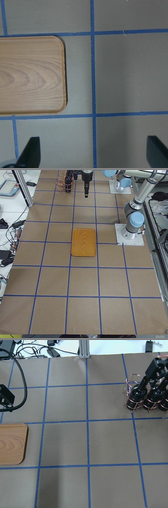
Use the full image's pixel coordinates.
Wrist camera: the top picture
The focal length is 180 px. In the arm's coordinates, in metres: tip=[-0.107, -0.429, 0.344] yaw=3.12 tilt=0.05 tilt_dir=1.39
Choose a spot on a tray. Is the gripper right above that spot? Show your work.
Tray: pixel (11, 75)
Spot straight below the gripper: (83, 79)
Gap right in the image ≈ -0.209 m
Gap up in the image ≈ 0.013 m
Image right, in the arm's axes = (cos(yaw), sin(yaw)) = (cos(3.12), sin(3.12)) = (-1.000, 0.022)
Image up, in the arm's axes = (-sin(yaw), cos(yaw)) = (-0.022, -1.000)
Move = gap right · image right + gap up · image up = -0.209 · (-1.000, 0.022) + 0.013 · (-0.022, -1.000) = (0.209, -0.018) m
Goal = tip + move = (-0.107, -0.429) + (0.209, -0.018) = (0.102, -0.447) m
Length of the move = √(0.209² + (-0.018)²) = 0.210 m
Lined up (within 0.02 m)? 0.210 ≥ 0.02, so no
